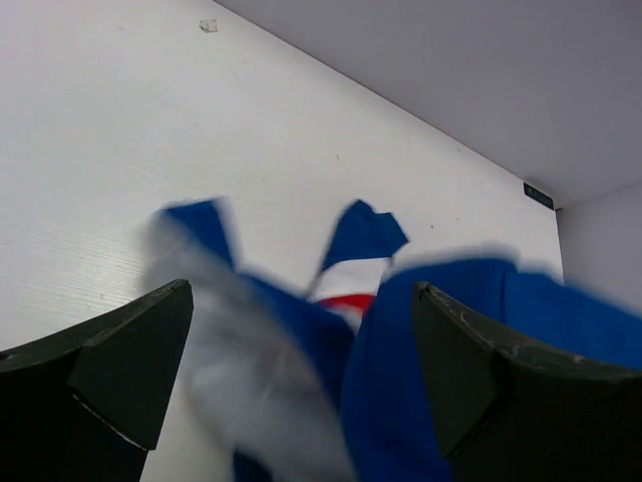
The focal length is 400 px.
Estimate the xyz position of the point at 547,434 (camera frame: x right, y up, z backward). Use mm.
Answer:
(37, -30, -62)

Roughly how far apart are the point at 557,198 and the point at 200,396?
0.91m

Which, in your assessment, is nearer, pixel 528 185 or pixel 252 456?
pixel 252 456

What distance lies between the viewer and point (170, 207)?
46.0cm

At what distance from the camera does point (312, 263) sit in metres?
0.54

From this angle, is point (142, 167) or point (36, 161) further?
point (142, 167)

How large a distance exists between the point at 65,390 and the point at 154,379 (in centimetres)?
4.3

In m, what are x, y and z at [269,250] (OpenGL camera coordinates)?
(-0.057, -0.007, -0.508)

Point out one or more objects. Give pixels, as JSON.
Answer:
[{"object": "jacket", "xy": [401, 331]}]

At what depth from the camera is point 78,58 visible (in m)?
0.46

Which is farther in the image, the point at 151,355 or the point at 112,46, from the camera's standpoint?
the point at 112,46

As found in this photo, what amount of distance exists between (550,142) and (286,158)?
549 mm

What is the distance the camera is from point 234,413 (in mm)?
429

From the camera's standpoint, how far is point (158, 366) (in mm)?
119

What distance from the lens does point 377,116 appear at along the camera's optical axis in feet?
2.26

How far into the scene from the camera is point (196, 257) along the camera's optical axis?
0.46 meters

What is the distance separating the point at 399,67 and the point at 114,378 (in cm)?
68.5

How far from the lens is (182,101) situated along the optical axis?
509 mm
